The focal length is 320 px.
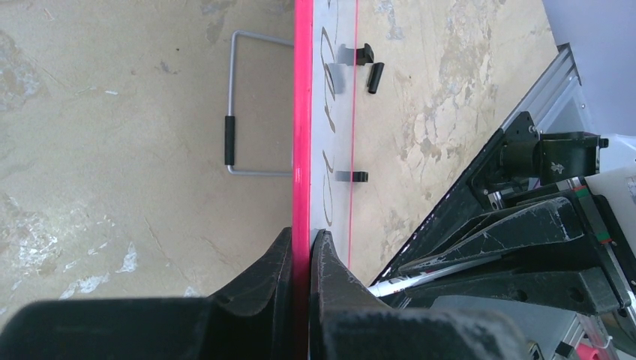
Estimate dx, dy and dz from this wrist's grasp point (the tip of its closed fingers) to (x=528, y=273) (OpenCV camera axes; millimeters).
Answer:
(125, 28, 34)

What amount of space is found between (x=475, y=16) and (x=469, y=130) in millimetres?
185

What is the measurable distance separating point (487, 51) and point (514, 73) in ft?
0.27

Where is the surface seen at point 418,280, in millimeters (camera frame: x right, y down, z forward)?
(72, 73, 241)

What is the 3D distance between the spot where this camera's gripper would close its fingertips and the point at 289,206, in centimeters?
24.1

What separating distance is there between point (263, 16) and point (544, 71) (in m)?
0.57

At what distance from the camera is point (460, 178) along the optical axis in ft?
1.75

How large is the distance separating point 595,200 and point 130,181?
14.11 inches

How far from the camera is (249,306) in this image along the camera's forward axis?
6.7cm

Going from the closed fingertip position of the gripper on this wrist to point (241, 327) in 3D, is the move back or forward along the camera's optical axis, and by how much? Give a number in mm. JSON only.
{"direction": "back", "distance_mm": 105}

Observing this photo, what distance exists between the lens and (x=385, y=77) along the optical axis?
0.44m

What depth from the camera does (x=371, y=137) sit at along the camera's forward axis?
441 millimetres

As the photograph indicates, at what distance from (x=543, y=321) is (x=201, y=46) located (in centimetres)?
82.9

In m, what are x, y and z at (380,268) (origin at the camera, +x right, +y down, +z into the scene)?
(0.083, 0.124, 0.467)

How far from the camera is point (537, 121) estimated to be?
620 millimetres

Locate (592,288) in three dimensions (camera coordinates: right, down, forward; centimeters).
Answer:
(13.3, 5.2, 15.7)

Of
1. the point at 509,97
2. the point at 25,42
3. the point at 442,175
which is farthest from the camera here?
the point at 509,97

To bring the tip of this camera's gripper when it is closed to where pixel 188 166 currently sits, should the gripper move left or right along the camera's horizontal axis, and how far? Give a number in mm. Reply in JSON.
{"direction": "left", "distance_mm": 130}

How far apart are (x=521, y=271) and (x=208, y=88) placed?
0.32 metres

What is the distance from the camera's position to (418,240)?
1.631ft

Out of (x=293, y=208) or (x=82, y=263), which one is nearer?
(x=293, y=208)

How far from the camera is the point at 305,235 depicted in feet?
0.36

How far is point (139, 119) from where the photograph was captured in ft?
1.00

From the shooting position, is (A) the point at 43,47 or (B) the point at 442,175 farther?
(B) the point at 442,175

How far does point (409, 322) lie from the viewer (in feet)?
0.11

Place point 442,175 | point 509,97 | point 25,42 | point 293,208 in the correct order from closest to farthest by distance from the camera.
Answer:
point 293,208 → point 25,42 → point 442,175 → point 509,97

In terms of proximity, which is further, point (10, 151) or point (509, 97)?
point (509, 97)
